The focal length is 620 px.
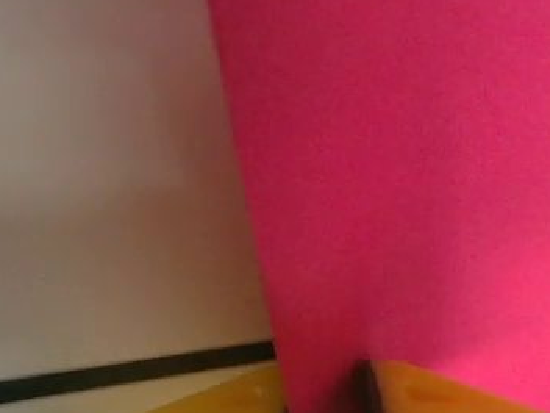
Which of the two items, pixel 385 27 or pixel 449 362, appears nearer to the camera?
pixel 385 27

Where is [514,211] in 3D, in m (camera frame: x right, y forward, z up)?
(0.040, 0.101, -0.001)

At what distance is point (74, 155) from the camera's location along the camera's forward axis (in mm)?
77

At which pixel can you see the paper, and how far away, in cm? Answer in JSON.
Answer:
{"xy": [477, 97], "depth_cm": 8.9}

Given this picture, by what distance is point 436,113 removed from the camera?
0.288ft

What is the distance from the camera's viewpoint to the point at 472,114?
0.09m

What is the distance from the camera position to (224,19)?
7.4 cm

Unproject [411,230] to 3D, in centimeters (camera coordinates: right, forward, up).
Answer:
(2.1, 9.5, -0.4)

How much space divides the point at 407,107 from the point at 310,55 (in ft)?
0.06

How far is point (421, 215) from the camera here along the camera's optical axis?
9.4cm

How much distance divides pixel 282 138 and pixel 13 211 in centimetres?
3.4

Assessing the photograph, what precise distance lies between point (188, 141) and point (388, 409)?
0.04 m

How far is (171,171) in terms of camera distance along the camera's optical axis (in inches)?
3.21

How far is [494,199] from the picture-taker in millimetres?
98

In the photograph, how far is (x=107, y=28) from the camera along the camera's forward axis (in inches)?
2.82

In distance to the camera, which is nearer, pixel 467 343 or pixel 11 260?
pixel 11 260

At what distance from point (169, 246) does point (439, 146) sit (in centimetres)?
4.2
